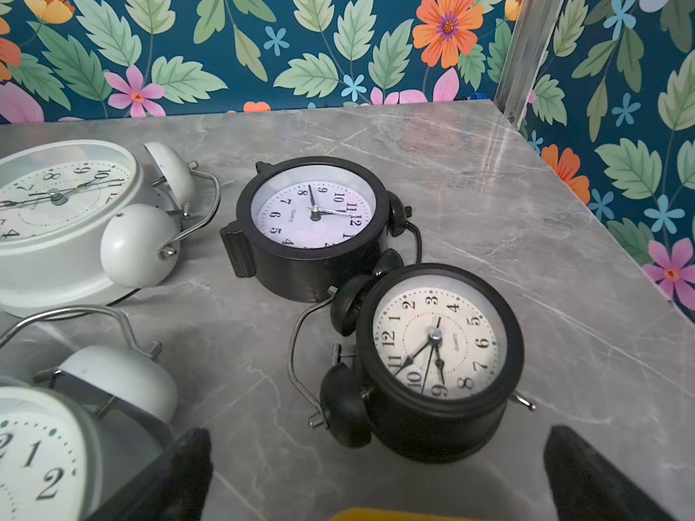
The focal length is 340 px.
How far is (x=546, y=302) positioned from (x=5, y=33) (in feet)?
1.76

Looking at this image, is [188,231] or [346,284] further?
[188,231]

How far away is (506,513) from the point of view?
5.95 inches

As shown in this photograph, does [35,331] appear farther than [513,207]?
No

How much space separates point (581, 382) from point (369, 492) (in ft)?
0.44

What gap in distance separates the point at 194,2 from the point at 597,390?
1.490 ft

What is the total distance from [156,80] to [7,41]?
0.420ft

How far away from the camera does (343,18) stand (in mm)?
361

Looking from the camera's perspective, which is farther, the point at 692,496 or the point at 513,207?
the point at 513,207

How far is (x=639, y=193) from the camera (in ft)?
0.93

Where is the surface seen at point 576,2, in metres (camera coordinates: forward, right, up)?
(0.333, 0.239, 0.252)

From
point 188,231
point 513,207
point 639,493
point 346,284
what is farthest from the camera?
point 513,207

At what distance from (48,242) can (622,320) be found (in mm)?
357

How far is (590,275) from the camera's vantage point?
245 mm

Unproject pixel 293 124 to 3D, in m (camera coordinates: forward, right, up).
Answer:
(0.367, -0.057, 0.137)

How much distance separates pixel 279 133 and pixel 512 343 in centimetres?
29.7

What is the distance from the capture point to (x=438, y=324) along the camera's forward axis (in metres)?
0.16

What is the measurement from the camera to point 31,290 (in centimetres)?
21.8

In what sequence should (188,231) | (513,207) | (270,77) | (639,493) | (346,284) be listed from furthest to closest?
1. (270,77)
2. (513,207)
3. (188,231)
4. (346,284)
5. (639,493)

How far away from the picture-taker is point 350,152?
0.34m

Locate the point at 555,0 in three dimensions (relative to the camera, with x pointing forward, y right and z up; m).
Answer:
(0.350, 0.227, 0.265)

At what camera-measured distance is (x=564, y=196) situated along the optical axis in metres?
0.31

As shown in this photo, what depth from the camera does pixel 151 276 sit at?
221 millimetres
